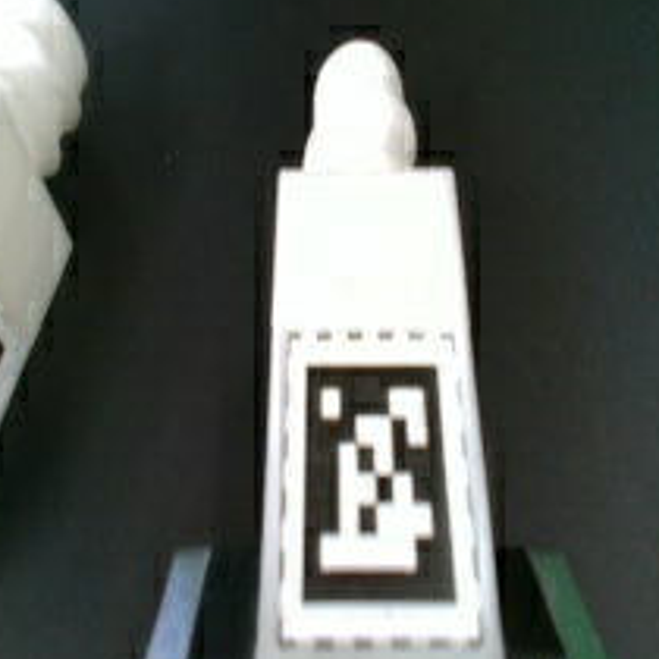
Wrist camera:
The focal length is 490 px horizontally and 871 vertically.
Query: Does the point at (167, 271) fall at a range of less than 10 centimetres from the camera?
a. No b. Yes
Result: a. No
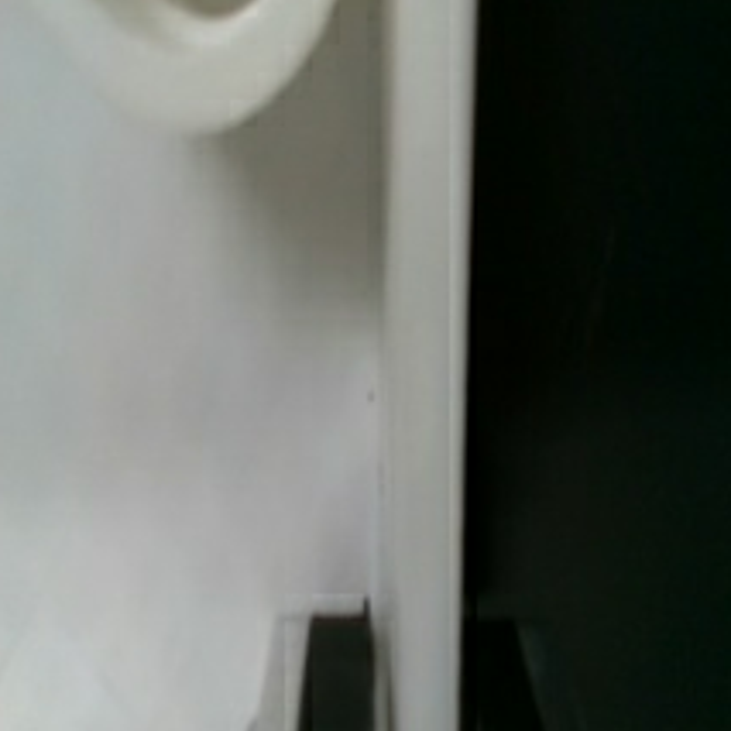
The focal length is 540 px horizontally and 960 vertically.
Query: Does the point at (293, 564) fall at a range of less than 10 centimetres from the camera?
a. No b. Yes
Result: b. Yes
